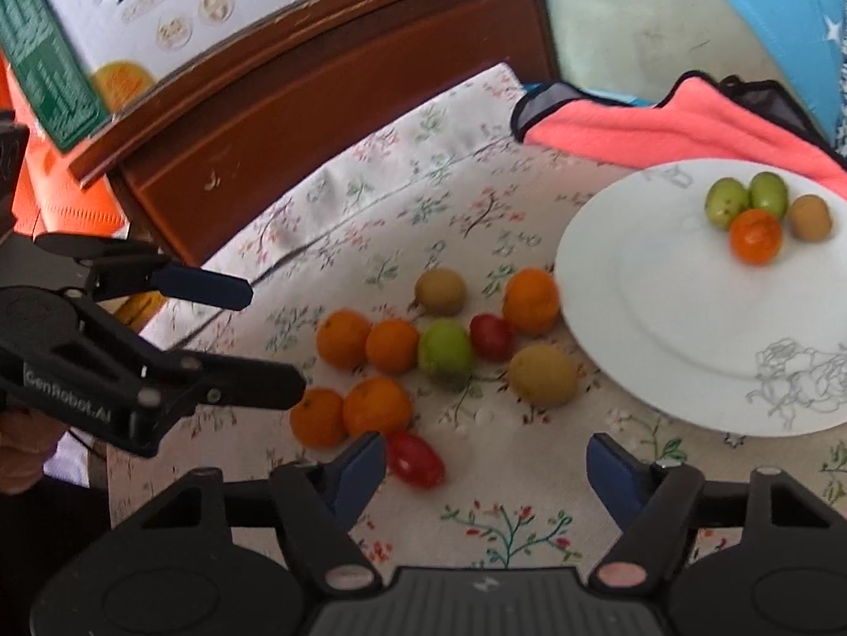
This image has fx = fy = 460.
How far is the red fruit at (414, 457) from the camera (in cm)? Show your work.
Physical size: about 1.9 cm
Edges: (399, 478), (426, 442)
Apparent size = sqrt((426 - 399)^2 + (478 - 442)^2) = 45 px
Depth = focal length * physical size / apparent size = 460 * 1.9 / 45 = 19.4 cm
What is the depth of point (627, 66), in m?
0.40
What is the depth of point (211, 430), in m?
0.25
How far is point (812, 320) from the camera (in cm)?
18.9
